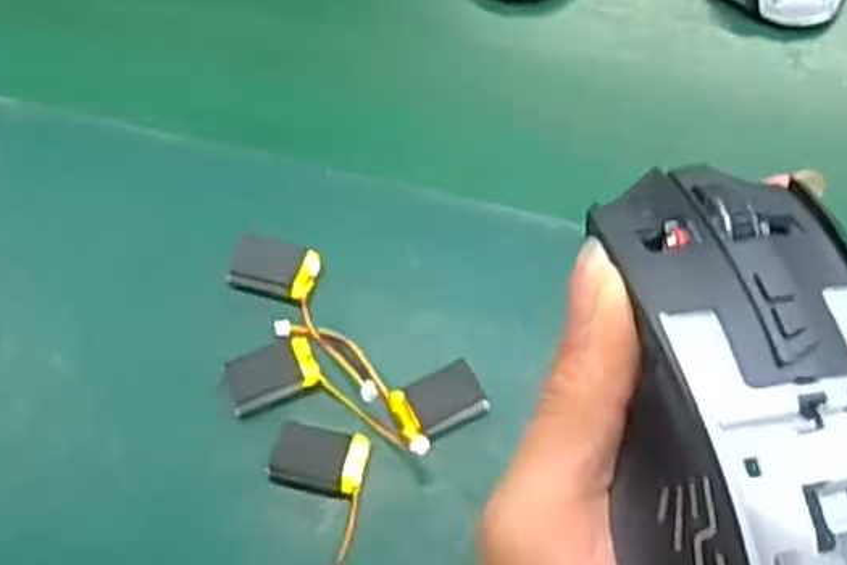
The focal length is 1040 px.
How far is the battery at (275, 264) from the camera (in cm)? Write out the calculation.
Edge pixels: (232, 256), (318, 281)
Actual span ≈ 3.4 cm
Apparent span = √((318 − 232)² + (281 − 256)²) = 90 px
Depth = focal length × actual span ÷ apparent span = 1040 × 3.4 ÷ 90 = 39.3 cm
